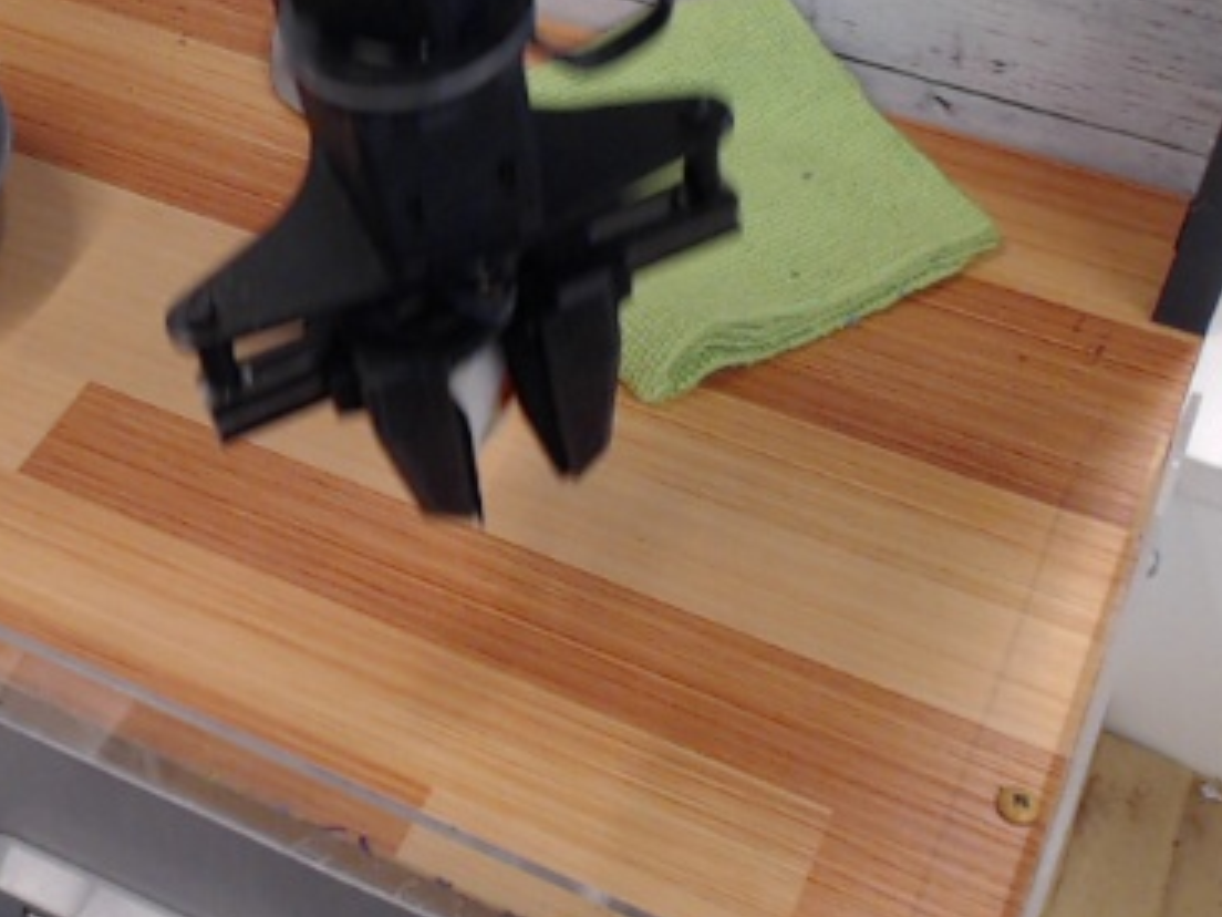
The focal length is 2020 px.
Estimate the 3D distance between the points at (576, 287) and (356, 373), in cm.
4.1
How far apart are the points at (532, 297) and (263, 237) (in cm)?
4.9
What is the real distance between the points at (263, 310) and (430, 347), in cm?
3.1
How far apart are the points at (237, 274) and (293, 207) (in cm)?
1.7
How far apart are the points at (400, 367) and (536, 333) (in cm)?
3.5
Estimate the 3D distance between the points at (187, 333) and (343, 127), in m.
0.044
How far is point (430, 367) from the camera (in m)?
0.345
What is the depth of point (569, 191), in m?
0.341
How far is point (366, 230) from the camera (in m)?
0.343
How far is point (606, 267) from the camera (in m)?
0.347
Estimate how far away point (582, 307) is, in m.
0.349
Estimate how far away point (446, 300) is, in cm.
35.4
